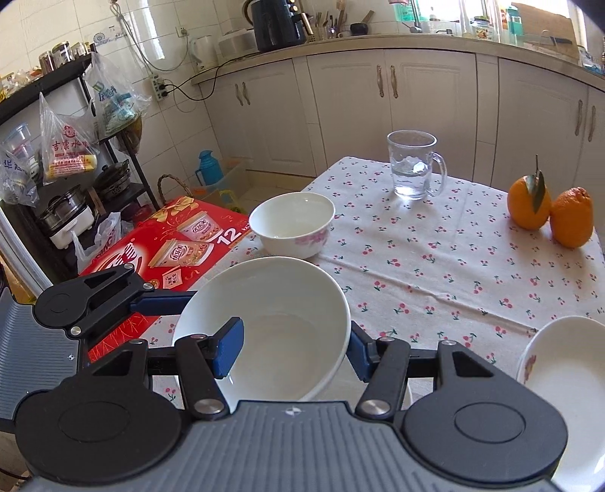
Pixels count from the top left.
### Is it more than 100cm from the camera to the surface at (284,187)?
Yes

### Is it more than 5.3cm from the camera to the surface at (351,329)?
Yes

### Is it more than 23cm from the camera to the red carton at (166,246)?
Yes

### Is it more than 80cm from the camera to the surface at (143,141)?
Yes

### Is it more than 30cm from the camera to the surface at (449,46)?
Yes

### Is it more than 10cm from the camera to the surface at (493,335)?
Yes

